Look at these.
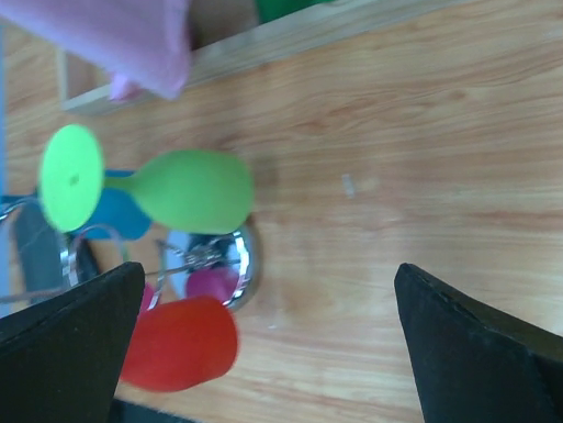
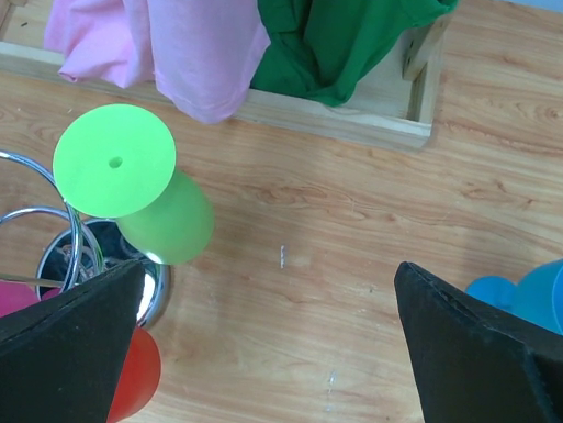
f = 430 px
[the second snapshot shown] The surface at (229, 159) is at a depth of 52 cm.
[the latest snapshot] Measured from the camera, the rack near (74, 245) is 25 cm away.
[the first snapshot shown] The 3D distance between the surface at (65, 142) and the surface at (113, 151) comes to 37 cm.
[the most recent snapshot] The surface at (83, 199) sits 26 cm from the camera.
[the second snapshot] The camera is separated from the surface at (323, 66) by 47 cm.
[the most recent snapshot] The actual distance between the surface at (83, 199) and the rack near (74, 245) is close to 3 cm.
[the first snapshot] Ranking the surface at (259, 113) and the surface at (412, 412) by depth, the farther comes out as the surface at (259, 113).
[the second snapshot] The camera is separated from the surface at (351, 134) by 51 cm.
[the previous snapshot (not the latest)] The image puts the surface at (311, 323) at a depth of 47 cm.
